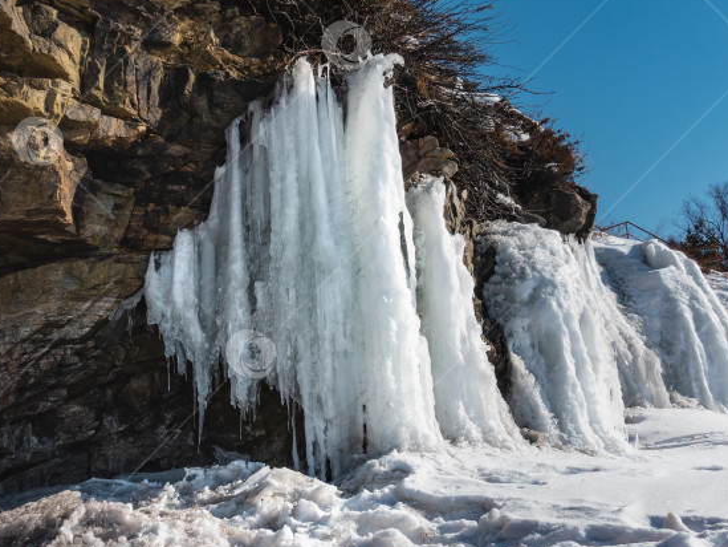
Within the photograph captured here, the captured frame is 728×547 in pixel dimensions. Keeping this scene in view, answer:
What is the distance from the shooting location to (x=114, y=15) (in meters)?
5.29

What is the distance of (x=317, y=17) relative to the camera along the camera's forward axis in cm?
637

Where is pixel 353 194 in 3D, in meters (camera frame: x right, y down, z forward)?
(-0.11, -0.75, 5.79)

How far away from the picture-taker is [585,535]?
3.00 m

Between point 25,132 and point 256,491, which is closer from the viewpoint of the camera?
point 256,491

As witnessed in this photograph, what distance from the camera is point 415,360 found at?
17.3 ft

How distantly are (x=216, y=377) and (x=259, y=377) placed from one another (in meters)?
0.48

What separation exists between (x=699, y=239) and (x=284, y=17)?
23.2 metres

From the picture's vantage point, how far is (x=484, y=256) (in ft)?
26.0

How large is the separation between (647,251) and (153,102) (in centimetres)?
857

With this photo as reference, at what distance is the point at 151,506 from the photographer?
3.90 metres

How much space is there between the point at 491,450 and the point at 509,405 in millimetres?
1384

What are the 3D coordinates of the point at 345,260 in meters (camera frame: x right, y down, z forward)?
(-0.17, -0.12, 5.53)

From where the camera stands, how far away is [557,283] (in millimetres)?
7431

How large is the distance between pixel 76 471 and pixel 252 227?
2.97 m

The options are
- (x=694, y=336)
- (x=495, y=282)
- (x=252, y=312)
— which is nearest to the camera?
(x=252, y=312)

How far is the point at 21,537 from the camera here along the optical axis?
327 centimetres

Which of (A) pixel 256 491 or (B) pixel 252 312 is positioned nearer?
(A) pixel 256 491

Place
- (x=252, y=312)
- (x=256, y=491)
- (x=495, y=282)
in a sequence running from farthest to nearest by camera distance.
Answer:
(x=495, y=282), (x=252, y=312), (x=256, y=491)

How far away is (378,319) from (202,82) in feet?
9.32

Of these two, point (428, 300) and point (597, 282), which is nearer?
point (428, 300)

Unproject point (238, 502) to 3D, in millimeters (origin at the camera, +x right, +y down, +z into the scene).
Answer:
(-850, 1538, 4032)

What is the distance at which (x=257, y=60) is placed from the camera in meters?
6.16
